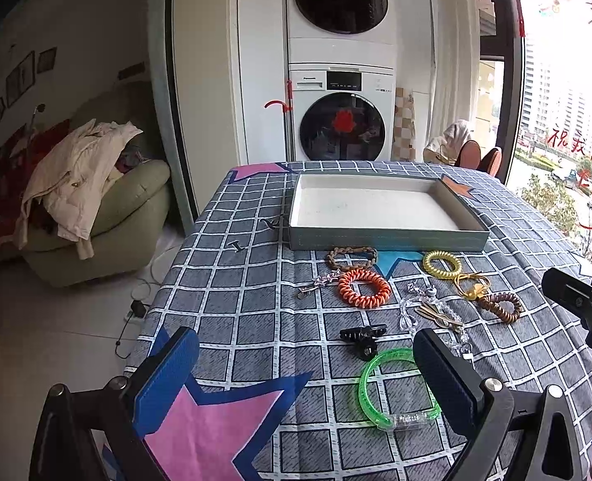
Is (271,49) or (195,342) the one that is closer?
(195,342)

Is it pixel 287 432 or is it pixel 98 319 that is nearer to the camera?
pixel 287 432

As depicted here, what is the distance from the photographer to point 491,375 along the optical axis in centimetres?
15.6

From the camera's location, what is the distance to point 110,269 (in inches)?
37.86

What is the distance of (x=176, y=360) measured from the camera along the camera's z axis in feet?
0.278

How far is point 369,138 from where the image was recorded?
1.363m

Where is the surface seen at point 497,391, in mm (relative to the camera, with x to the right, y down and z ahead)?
(63, 46, 50)

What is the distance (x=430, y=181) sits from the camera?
0.464 metres

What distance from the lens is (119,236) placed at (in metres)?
0.883

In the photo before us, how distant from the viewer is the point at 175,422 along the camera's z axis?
150mm

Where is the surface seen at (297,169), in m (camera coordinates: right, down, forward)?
(0.004, -0.170, 0.601)

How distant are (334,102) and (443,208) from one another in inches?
42.64

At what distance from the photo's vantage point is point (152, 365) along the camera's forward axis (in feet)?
0.241

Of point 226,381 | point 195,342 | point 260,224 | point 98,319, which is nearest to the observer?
point 195,342

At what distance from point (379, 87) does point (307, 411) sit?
1.504 m

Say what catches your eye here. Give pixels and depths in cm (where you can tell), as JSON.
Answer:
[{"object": "orange coil band", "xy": [364, 288]}, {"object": "brown coil band", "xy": [505, 307]}, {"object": "shallow grey-green tray", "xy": [385, 241], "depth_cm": 31.1}, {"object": "charm", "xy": [474, 287], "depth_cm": 24.7}, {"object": "green bangle", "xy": [397, 390]}, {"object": "braided bracelet", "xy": [352, 257]}]

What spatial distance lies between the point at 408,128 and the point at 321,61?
0.676 m

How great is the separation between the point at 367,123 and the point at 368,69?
32.3cm
